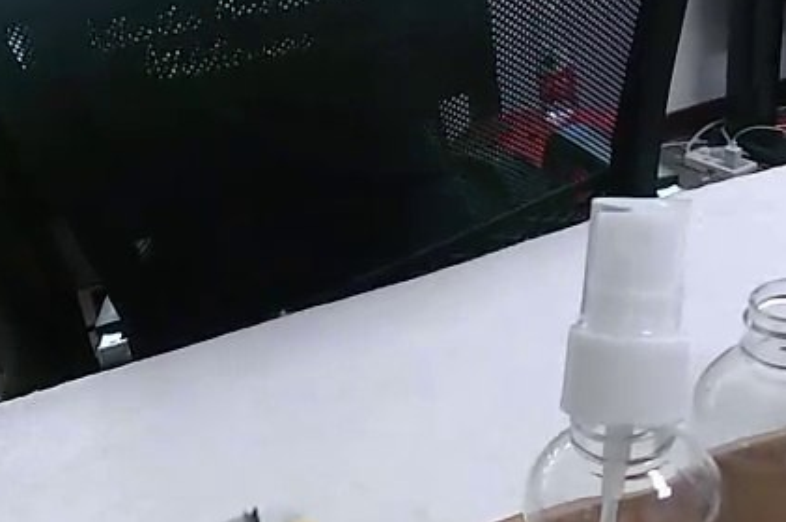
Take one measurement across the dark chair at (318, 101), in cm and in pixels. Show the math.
True size: about 44.2 cm
Edge pixels: (27, 166), (637, 30)
Size in pixels = sqrt((637 - 27)^2 + (166 - 30)^2) = 625 px
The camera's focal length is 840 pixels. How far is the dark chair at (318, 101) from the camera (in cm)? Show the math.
Depth = focal length * true size / size in pixels = 840 * 44.2 / 625 = 59.4 cm
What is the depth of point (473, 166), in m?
0.654
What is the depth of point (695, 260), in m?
0.425
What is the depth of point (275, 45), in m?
0.555
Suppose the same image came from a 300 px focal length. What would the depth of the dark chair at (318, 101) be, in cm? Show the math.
Depth = focal length * true size / size in pixels = 300 * 44.2 / 625 = 21.2 cm
